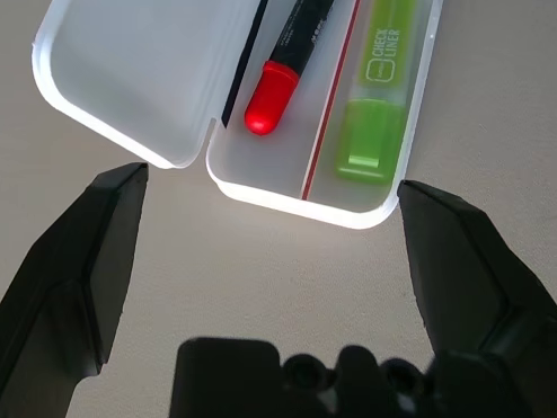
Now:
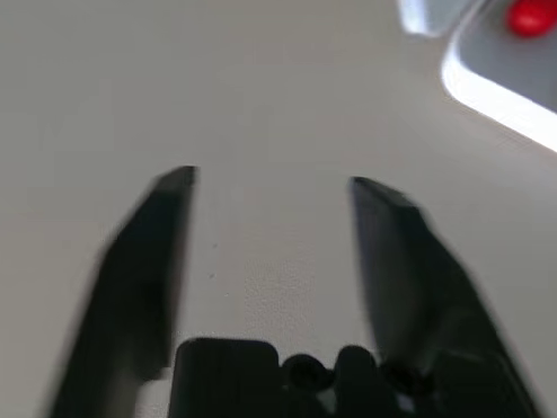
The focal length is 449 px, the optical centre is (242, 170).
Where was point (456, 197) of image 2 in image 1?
[247, 278]
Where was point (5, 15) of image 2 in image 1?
out of view
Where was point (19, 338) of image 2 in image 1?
out of view
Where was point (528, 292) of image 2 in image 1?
[311, 336]
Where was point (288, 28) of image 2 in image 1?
hidden
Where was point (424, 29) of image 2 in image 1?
[180, 161]
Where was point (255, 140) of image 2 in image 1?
hidden
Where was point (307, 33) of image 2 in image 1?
hidden
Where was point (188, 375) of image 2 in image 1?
on the gripper
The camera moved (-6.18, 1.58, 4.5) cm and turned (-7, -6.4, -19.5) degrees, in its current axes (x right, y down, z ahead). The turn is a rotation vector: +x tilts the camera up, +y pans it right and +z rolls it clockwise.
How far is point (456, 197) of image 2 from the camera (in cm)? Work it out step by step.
In image 1: (247, 278)
Lens distortion: small
With the camera's turn undone = (247, 278) rotated by (7, 6.4, 19.5) degrees = (269, 227)
Disparity in x = 269 − 456 = -187 px
Pixels from centre = 269 − 242 = 27 px
Depth = (focal length × move right − pixels from centre × move ahead) / disparity = (449 × (-6.18) − 27 × 4.5) / (-187) = (-2774.82 − 121.5) / (-187) = -2896.32 / (-187) = 15.5 cm
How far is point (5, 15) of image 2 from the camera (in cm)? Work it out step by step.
In image 1: out of view, so can't triangulate
Estimated depth ≈ 24.4 cm
